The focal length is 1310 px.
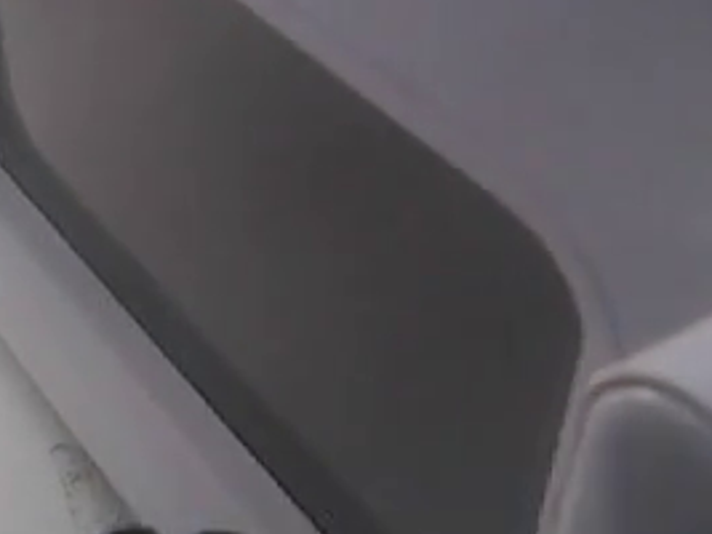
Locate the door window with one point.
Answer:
(244, 233)

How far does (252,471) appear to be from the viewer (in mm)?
247

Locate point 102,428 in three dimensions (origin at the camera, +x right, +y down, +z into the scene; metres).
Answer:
(-0.056, 0.036, 0.285)

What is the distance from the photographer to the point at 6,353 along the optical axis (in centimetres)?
34.3

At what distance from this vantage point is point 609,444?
10.0cm

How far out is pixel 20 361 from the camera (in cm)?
34.1

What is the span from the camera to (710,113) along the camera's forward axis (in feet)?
0.382

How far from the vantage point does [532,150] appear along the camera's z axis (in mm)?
136

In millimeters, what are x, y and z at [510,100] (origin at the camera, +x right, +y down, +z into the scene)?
(15, -17, 135)

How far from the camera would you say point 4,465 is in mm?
316

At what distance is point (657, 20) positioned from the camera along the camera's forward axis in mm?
117
